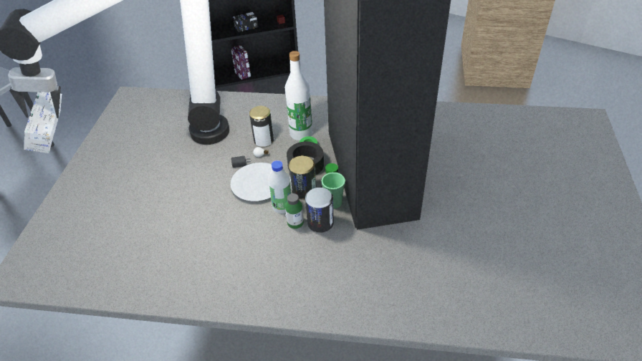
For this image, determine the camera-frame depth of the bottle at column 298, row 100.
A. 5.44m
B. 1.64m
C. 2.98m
B
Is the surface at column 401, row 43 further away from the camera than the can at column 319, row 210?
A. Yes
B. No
B
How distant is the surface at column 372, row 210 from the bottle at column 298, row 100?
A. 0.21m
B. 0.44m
B
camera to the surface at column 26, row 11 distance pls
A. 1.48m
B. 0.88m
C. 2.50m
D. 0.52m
A
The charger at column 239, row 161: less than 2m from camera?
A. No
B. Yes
B
